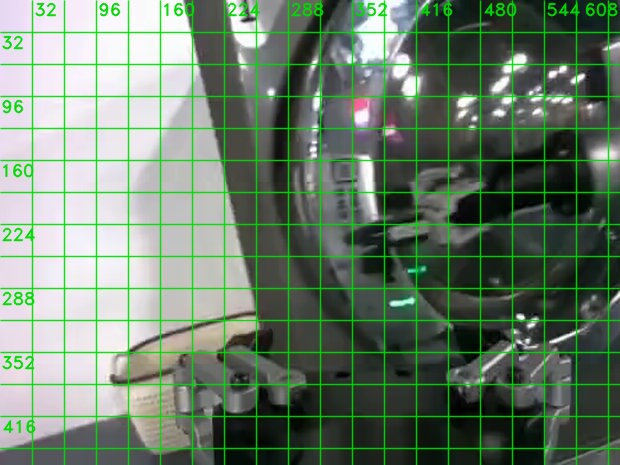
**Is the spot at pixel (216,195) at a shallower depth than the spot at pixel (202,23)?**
no

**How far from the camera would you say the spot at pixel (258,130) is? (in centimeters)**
49.1 centimeters

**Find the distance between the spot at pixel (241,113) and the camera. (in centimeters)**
49.5 centimeters

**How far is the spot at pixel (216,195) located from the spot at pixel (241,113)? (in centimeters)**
89.3 centimeters

